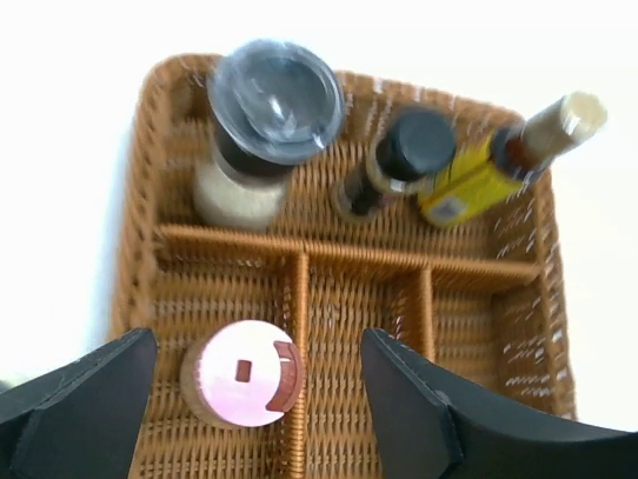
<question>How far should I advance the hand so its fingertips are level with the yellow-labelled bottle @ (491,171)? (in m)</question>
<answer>0.141 metres more.</answer>
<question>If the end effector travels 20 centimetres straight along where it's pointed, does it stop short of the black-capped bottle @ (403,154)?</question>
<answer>No</answer>
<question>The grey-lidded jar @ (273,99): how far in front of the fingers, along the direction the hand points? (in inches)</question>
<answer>About 4.6 inches along the axis.</answer>
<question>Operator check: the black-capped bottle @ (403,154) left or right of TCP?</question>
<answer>Right!</answer>
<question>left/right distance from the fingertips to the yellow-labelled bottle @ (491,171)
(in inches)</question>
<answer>For the yellow-labelled bottle @ (491,171): 5.3 inches right.</answer>
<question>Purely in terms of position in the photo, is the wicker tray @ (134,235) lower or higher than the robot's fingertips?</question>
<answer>In the photo, the wicker tray @ (134,235) appears higher than the robot's fingertips.</answer>
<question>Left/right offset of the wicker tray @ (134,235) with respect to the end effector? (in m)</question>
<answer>Close to 0.072 metres left.</answer>
